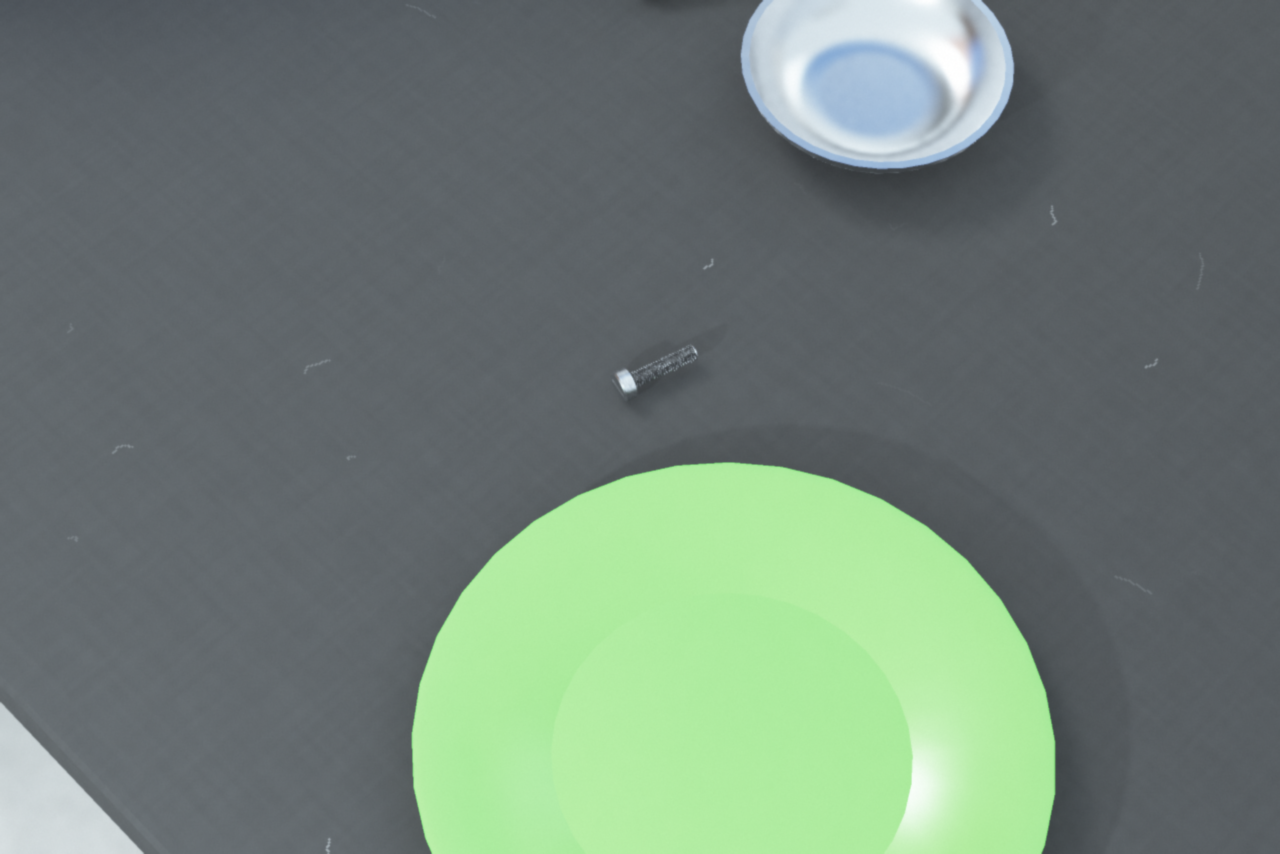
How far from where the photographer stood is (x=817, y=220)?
0.887 metres

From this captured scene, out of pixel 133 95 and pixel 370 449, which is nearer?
pixel 370 449

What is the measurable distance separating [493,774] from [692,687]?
0.235ft

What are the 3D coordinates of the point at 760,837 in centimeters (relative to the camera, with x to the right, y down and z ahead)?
(3.8, 12.8, 75.6)

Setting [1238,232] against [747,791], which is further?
[1238,232]

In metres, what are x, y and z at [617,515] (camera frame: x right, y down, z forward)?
(-0.007, 0.029, 0.805)

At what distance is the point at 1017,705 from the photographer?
77.0 cm

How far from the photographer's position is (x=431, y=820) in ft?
2.444

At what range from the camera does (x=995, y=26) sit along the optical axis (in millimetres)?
906

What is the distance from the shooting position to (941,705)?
775 mm

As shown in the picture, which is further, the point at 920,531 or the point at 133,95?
the point at 133,95

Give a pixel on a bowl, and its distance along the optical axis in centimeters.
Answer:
(878, 78), 91.7 centimeters

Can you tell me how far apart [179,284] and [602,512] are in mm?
183

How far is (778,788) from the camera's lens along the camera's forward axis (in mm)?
764

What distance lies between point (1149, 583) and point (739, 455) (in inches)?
5.68

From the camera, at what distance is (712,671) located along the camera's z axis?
0.786 metres

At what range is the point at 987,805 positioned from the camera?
2.474 feet

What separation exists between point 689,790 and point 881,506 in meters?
0.117
